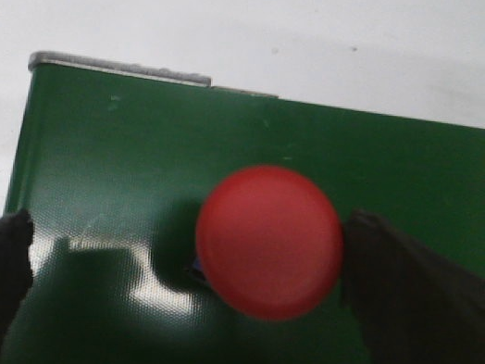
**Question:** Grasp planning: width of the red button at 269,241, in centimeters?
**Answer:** I'd estimate 3.7 cm.

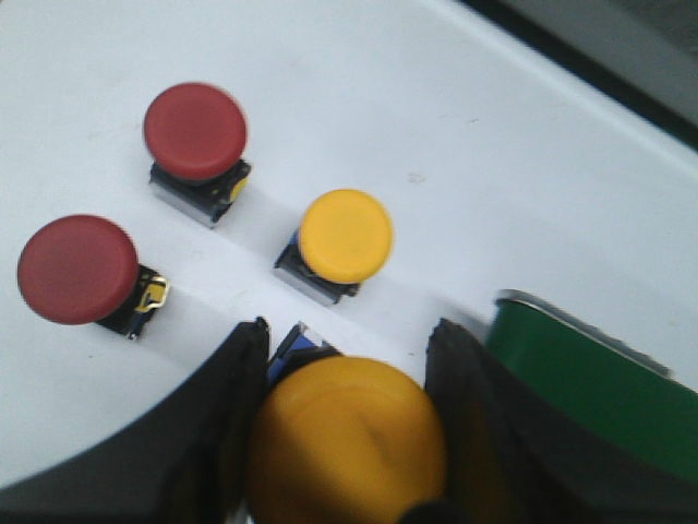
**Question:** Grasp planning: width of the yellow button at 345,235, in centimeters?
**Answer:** I'd estimate 3.7 cm.

